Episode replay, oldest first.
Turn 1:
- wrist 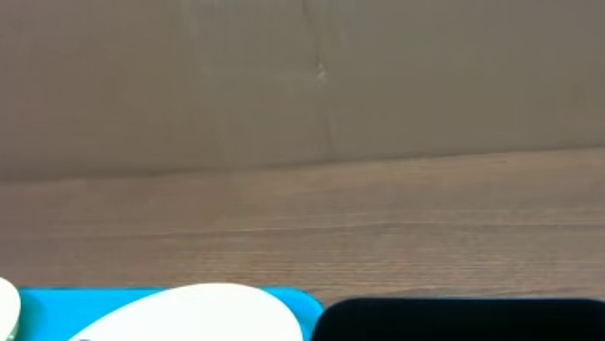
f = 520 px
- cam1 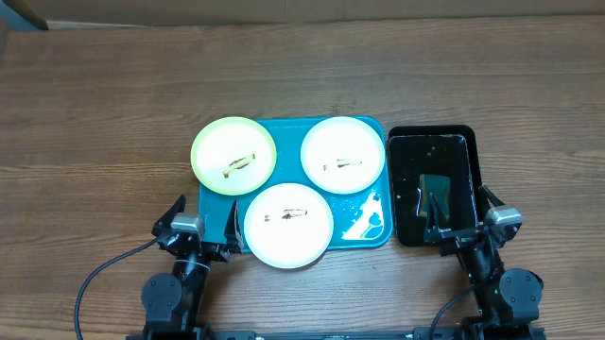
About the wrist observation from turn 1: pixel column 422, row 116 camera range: 601 mm
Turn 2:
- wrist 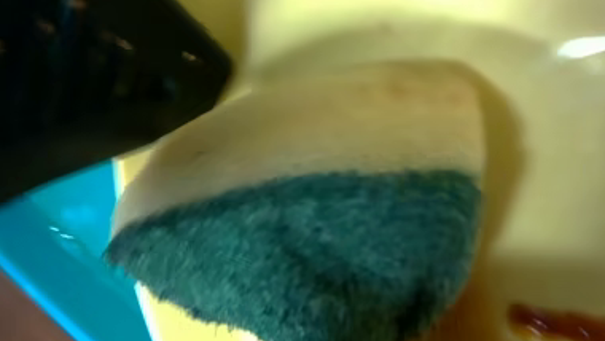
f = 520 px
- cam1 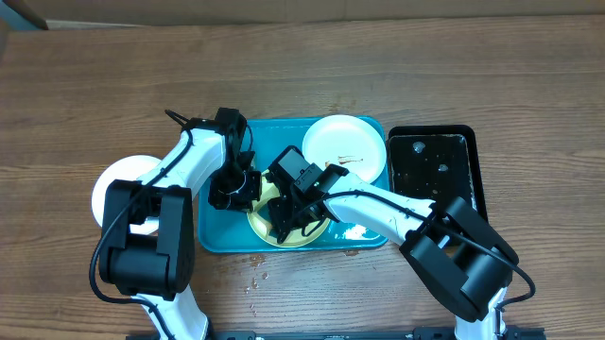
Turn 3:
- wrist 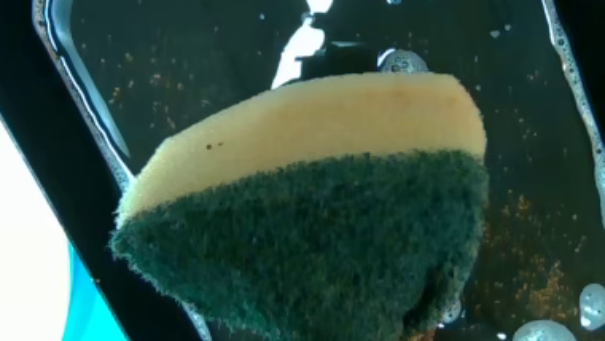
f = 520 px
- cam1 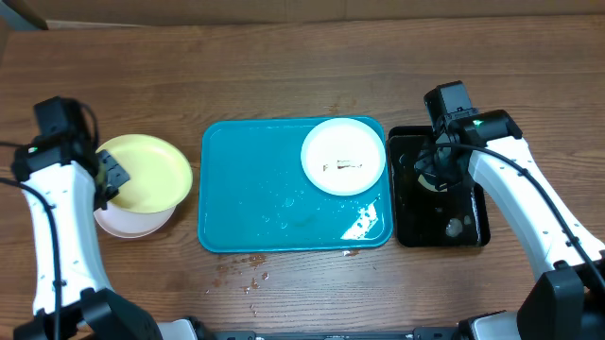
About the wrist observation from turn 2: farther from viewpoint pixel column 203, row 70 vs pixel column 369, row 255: Pixel column 203, row 70
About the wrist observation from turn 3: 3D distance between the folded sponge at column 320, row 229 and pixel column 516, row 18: 153 mm
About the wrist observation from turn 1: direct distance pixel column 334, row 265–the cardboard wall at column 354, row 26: 274 mm
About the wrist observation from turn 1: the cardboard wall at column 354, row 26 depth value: 575 mm
